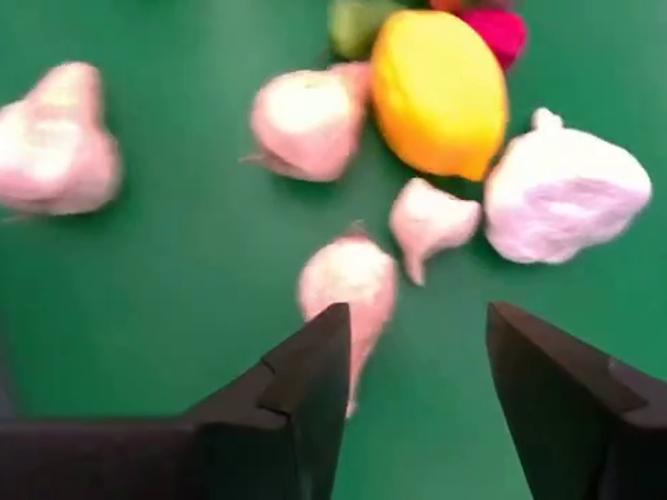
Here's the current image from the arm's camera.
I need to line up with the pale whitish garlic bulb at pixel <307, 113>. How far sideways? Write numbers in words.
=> three centimetres left
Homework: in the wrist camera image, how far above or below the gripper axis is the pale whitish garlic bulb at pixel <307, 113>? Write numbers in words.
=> four centimetres up
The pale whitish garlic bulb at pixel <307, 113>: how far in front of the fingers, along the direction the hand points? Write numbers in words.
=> eight centimetres
